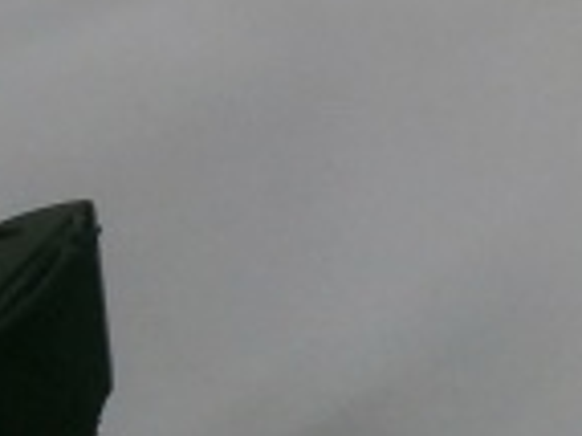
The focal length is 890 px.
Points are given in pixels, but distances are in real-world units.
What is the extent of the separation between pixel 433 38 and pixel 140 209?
0.084m

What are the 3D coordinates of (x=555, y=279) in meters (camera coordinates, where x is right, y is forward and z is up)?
(0.053, 0.171, -0.012)

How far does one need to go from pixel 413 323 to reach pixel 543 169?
0.164 feet

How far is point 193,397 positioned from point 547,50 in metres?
0.121

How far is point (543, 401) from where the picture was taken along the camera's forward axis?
0.512ft

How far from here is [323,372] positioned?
15.9 cm

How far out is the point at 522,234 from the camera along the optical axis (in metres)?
0.178

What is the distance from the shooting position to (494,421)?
0.154 m

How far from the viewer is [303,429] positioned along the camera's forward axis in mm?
153

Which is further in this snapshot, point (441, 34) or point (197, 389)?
point (441, 34)

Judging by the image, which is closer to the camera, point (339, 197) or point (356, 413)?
point (356, 413)

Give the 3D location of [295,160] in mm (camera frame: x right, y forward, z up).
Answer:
(1, 189, 12)

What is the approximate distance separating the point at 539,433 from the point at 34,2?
152mm

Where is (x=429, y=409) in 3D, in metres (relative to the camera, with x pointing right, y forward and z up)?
(0.025, 0.155, -0.034)

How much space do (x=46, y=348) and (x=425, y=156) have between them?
0.122m

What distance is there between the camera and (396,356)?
16.1cm

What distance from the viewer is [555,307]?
0.550ft

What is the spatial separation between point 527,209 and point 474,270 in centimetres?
2.0

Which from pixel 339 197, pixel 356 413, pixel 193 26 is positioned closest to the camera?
pixel 356 413

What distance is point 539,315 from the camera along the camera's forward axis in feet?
0.547

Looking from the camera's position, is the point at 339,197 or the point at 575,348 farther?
the point at 339,197

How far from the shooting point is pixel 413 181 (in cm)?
18.6

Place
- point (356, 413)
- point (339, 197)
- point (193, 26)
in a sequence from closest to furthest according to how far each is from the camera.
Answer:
point (356, 413)
point (339, 197)
point (193, 26)
